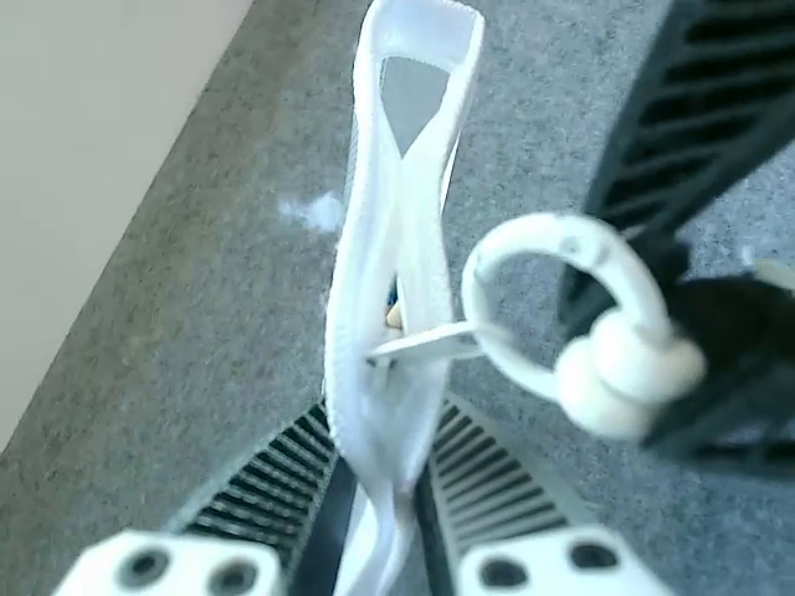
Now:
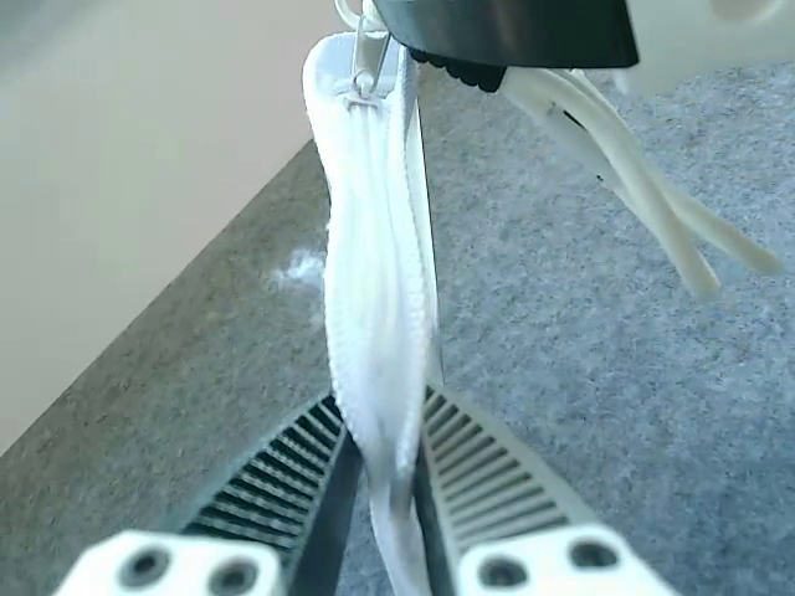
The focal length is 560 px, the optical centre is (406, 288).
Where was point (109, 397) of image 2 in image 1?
[67, 443]
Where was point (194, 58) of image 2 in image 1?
[39, 47]
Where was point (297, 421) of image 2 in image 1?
on the gripper
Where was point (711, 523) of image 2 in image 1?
[710, 473]
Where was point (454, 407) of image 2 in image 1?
on the gripper
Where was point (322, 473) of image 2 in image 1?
on the gripper
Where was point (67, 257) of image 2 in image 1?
out of view
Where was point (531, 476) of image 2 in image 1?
on the gripper
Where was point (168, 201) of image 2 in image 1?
[62, 217]
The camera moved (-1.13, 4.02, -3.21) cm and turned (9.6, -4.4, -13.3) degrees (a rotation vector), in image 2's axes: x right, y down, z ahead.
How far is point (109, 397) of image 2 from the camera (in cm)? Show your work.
In image 1: (67, 443)
Lens distortion: small
Without the rotation = (67, 443) rotated by (-9.6, 4.4, 13.3) degrees = (71, 459)
Disparity in y = 459 - 397 = 62 px
Pixels from centre = 459 - 288 = 171 px
Depth = (focal length × move down - pixels from centre × move ahead) / disparity = (560 × 4.02 - 171 × (-3.21)) / 62 = (2251.2 - (-548.91)) / 62 = 2800.11 / 62 = 45.2 cm
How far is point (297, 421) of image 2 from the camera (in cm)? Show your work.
In image 1: it moves with the camera, so can't triangulate
Depth by eye ≈ 10.9 cm
